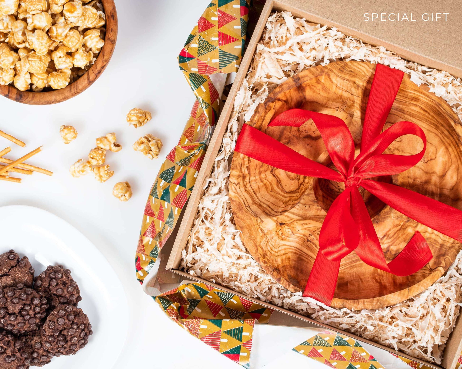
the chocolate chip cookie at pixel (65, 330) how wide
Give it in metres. 0.051 m wide.
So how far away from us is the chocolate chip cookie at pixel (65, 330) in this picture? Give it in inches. 18.3 in, roughly.
